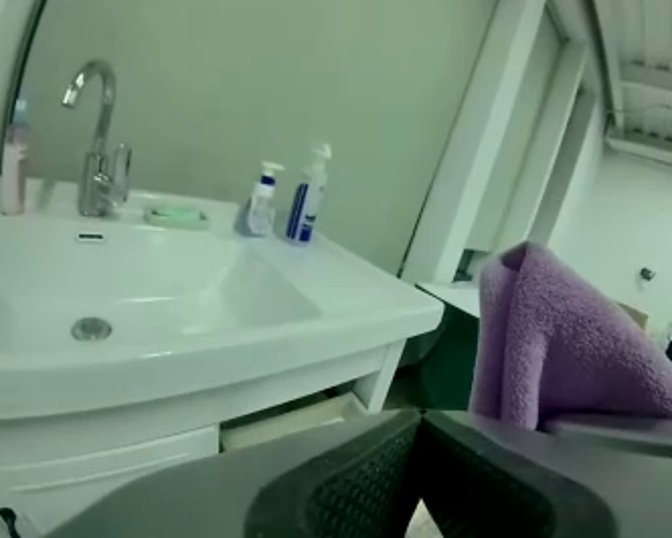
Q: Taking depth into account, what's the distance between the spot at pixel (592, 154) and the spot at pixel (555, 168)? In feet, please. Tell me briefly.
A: 2.5 feet
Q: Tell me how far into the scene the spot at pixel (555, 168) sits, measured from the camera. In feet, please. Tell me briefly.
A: It's 7.7 feet away.
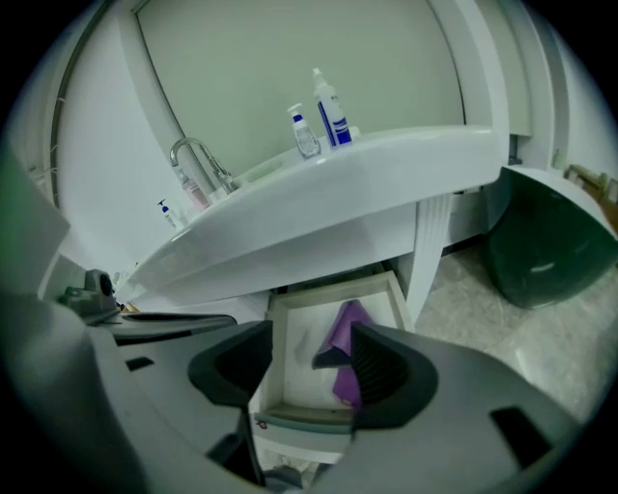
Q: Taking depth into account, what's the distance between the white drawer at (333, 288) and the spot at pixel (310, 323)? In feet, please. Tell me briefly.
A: 0.3 feet
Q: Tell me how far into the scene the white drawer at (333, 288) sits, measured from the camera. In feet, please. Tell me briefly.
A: It's 0.9 feet away.
